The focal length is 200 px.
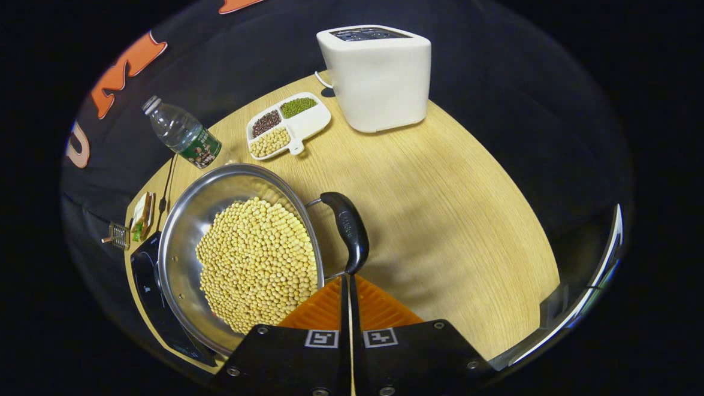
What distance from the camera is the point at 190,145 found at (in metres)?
0.19

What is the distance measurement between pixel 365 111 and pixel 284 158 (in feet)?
0.47

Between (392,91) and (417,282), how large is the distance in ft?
0.78

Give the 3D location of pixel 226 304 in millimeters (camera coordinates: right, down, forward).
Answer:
(-160, 158, 173)

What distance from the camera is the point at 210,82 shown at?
0.31m

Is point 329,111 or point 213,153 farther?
point 329,111

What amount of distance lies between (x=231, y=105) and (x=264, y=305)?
57.1 centimetres

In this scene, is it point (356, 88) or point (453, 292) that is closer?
point (453, 292)

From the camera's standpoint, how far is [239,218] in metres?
0.23

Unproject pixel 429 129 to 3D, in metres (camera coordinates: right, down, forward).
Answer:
(0.114, -0.112, 0.250)

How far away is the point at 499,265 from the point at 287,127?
1.226 ft

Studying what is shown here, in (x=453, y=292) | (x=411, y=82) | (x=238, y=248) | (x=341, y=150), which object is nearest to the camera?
(x=453, y=292)

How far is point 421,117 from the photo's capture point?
0.24 meters

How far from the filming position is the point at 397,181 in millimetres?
223

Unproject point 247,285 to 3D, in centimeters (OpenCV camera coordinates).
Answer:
(-12.4, 12.0, 18.6)

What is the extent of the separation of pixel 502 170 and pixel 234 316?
0.41m

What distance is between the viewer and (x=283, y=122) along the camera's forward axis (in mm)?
298

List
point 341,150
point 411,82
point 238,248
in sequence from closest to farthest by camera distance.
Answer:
1. point 411,82
2. point 238,248
3. point 341,150

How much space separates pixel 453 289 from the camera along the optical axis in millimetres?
156

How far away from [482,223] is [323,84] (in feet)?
1.42

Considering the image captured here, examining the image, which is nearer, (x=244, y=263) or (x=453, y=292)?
(x=453, y=292)

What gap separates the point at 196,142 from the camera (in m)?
0.20

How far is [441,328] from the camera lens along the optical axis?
5.7 centimetres
